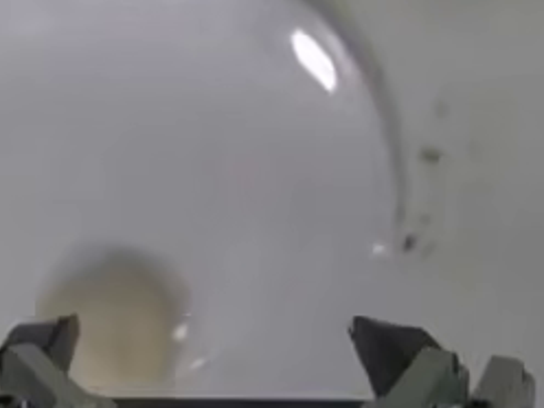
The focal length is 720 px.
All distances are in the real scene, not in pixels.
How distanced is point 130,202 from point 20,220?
0.204ft

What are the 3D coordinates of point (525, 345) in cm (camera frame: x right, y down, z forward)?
(15.7, 8.8, 48.0)

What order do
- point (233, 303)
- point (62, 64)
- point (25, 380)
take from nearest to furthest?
1. point (25, 380)
2. point (62, 64)
3. point (233, 303)

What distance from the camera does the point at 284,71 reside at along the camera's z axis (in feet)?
1.361

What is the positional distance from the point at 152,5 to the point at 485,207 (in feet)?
0.784

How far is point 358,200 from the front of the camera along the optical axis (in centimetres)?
43.7

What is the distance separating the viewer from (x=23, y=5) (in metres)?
0.370

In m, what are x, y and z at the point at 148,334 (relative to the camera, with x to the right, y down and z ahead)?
(-0.073, 0.075, 0.415)

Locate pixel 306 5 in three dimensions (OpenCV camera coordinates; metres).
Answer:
(0.018, -0.115, 0.413)

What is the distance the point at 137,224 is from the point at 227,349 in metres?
0.092

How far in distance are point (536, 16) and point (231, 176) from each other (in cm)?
21.8

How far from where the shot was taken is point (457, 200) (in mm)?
460

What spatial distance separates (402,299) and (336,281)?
44 mm

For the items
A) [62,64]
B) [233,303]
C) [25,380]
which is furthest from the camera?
[233,303]

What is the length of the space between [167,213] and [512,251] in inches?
8.60

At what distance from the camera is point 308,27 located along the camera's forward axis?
16.27 inches

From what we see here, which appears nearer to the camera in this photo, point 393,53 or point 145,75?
point 145,75

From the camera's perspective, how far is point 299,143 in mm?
425

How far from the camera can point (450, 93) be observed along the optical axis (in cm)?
45.3

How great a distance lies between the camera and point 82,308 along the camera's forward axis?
15.87 inches

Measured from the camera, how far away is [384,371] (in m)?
0.198

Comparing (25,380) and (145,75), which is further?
(145,75)

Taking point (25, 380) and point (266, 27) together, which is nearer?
point (25, 380)
